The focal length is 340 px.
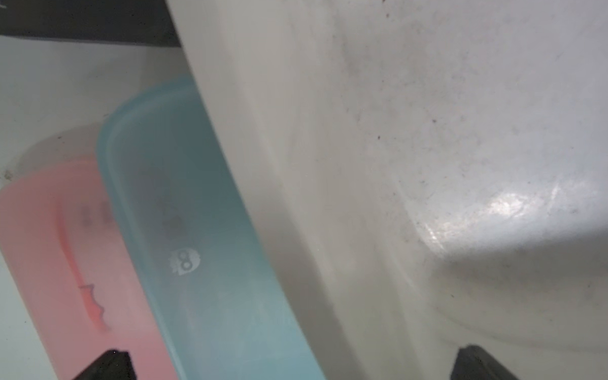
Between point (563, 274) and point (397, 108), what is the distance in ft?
0.305

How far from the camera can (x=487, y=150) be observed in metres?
0.130

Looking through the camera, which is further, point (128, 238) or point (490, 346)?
point (490, 346)

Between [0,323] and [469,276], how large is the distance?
232 millimetres

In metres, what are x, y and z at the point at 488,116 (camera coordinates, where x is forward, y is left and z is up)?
(0.126, -0.068, 0.026)

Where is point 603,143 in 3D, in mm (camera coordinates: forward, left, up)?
(125, -109, 16)

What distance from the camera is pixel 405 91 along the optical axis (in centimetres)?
12.7

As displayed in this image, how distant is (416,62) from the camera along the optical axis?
0.404 feet

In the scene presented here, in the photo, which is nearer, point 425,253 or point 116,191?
point 116,191

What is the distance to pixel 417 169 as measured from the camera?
0.443ft

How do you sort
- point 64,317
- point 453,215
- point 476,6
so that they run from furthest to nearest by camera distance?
point 64,317 > point 453,215 > point 476,6

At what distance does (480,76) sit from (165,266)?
0.132 meters

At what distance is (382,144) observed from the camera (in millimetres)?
133

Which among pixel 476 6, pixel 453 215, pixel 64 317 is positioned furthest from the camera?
pixel 64 317

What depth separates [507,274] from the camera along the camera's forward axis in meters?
0.145

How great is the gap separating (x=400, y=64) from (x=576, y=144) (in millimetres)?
70

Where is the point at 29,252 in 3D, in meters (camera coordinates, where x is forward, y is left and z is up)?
(0.160, 0.130, -0.028)

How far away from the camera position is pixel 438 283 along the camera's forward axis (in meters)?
0.149

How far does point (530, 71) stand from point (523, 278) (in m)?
0.078

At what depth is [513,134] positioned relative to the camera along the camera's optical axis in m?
0.127

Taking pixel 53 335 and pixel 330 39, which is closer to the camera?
pixel 330 39

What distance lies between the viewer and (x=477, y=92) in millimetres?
124

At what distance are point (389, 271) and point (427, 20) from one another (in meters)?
0.093
